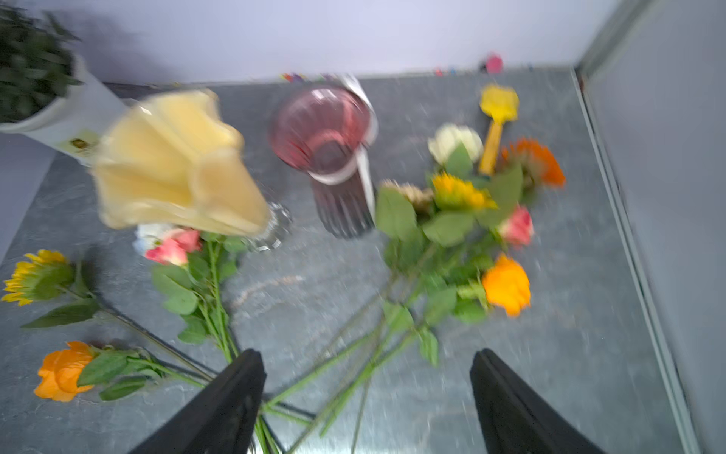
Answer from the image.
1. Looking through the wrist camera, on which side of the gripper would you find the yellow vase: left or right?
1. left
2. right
1
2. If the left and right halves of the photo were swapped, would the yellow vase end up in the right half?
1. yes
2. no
1
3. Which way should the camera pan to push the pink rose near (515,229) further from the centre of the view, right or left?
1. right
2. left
2
